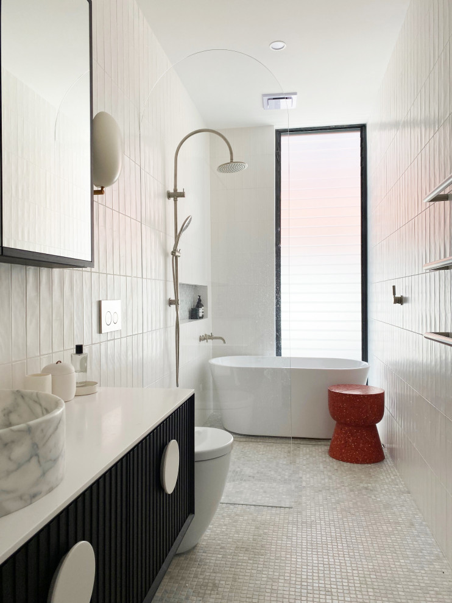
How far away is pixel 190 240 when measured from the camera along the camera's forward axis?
2.54 meters

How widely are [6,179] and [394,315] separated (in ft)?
8.32

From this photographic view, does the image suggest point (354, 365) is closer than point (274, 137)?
No

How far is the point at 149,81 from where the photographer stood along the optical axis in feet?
8.38

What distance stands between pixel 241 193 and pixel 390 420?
190 cm

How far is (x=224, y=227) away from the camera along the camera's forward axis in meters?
2.50

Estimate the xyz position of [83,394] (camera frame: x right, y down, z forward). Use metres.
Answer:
(-0.48, 0.32, 1.52)

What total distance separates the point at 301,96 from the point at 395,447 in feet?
8.68

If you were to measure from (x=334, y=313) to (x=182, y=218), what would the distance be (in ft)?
6.98

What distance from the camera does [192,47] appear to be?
276 cm

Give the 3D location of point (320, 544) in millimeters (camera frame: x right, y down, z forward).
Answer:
(422, 1084, 1999)

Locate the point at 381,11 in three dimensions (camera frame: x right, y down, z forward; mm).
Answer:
(845, -1579, 2447)

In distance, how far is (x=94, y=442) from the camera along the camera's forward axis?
102 centimetres

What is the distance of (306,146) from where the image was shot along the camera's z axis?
4188mm

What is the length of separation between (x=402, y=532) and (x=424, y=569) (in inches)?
11.7

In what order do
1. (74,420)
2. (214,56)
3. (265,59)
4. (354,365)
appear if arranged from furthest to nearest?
(354,365) > (265,59) > (214,56) > (74,420)

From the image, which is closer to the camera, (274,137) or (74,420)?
(74,420)

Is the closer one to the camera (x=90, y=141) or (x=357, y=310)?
(x=90, y=141)

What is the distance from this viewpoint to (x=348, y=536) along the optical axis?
2.07 metres

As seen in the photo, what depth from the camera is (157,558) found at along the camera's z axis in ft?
4.00

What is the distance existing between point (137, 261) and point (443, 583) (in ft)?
6.27

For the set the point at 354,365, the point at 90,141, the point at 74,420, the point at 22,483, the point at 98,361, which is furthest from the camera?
the point at 354,365

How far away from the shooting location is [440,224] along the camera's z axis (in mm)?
1888
